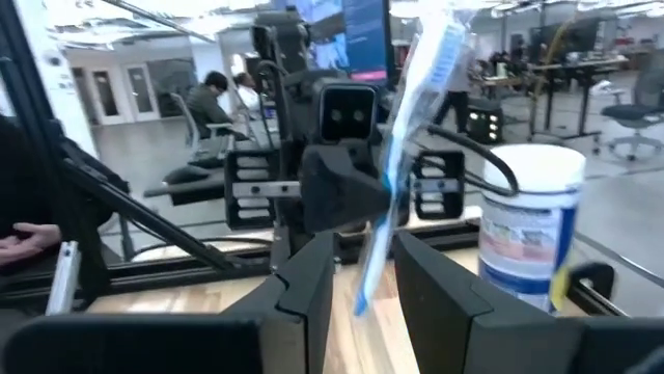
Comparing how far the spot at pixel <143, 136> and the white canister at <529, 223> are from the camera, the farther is the spot at pixel <143, 136>.
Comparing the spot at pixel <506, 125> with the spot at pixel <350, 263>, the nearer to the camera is the spot at pixel <350, 263>.
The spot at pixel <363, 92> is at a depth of 0.26 m.
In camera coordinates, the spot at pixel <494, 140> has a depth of 4.57 m.
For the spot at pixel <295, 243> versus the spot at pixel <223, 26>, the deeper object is the spot at pixel <223, 26>.
